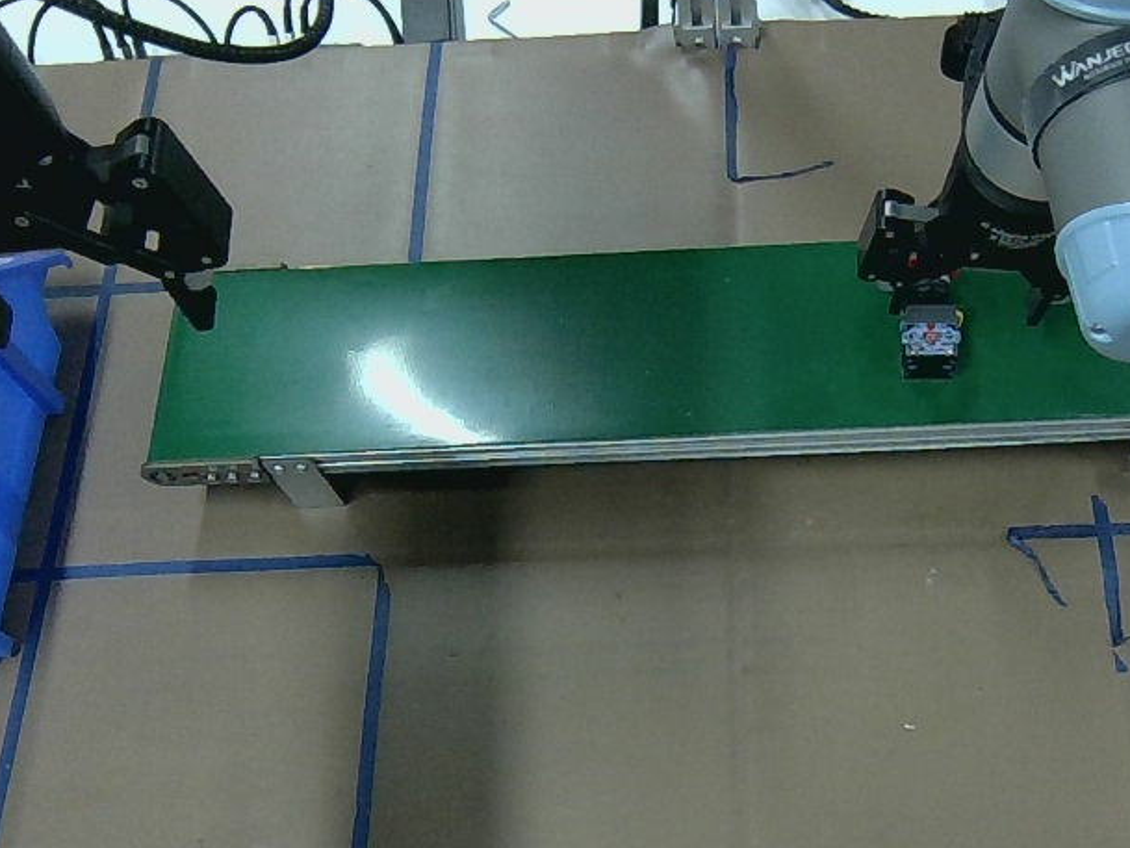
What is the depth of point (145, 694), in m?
0.865
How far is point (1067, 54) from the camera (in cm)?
53.1
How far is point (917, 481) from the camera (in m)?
0.899
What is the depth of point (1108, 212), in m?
0.510
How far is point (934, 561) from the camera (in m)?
0.873
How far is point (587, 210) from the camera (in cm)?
100.6
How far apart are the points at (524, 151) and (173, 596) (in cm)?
44.3
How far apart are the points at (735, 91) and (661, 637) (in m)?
0.471
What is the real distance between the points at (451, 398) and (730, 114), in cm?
35.9
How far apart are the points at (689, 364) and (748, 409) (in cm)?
5.5
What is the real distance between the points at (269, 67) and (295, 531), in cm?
43.9
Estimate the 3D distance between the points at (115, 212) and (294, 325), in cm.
39.0
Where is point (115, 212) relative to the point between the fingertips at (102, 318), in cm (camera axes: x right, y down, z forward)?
3.2, -3.1, -5.8
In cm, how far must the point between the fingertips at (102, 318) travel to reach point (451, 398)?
30.7
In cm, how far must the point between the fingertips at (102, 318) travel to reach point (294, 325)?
33.3
